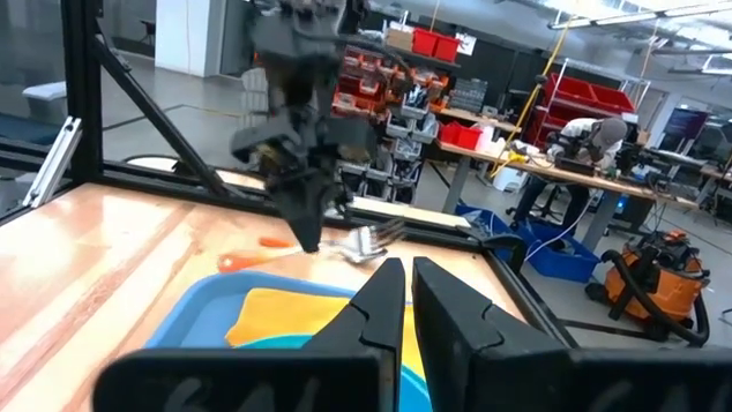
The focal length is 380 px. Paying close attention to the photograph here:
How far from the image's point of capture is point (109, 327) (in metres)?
0.37

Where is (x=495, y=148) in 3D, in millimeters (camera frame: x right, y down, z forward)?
(865, -384, 2479)

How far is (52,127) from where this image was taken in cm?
176.4

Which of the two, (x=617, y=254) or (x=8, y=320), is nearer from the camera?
(x=8, y=320)

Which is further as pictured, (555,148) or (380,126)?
(555,148)

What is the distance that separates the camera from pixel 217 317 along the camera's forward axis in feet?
1.37

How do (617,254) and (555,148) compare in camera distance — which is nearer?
(617,254)

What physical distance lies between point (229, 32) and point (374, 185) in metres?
3.89

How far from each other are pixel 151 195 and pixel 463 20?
4.80 metres

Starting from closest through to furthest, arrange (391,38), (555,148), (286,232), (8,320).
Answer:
(8,320) → (286,232) → (391,38) → (555,148)

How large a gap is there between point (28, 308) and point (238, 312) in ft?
0.66

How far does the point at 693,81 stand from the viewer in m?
4.49

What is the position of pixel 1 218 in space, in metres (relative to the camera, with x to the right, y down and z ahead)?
(-0.479, 0.017, 0.491)

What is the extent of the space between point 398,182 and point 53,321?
2152 mm

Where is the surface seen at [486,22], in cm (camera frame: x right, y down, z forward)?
(149.1, -226.8, 459.1)

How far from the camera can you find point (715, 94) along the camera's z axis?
445.4 centimetres

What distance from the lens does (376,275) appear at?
0.301 ft

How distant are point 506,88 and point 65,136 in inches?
169.16

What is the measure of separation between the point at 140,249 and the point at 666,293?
272.2cm

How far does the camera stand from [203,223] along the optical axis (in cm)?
60.5

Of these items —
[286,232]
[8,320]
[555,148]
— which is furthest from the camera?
[555,148]

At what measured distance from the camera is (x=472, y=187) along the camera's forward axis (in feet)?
12.93

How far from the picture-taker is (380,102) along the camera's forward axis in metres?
2.36
